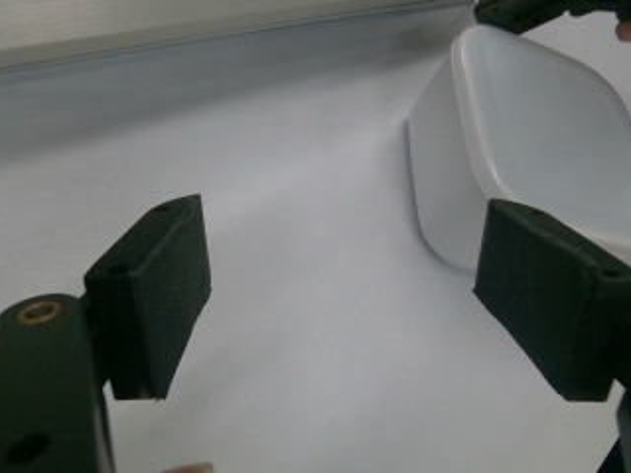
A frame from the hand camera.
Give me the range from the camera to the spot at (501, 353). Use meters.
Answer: 0.217 m.
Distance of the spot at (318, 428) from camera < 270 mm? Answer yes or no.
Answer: Yes.
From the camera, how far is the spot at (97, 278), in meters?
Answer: 0.072 m.
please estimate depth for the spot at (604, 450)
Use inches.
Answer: 8.3 in.
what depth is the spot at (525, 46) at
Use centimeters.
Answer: 23.5 cm.
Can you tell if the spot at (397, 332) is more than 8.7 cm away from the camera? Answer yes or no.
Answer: Yes.
